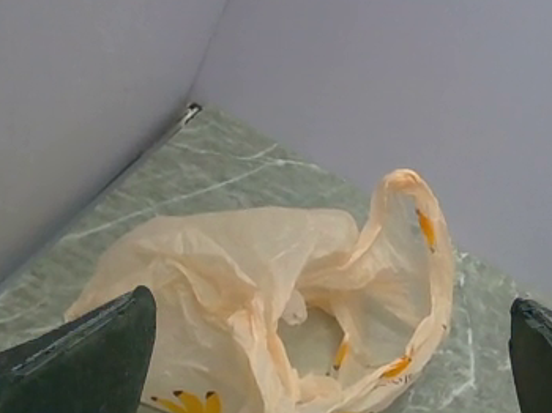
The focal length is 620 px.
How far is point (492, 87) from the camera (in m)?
0.82
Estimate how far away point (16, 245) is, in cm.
55.6
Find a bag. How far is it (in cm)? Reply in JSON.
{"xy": [300, 319], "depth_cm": 55.3}
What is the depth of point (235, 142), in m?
0.86
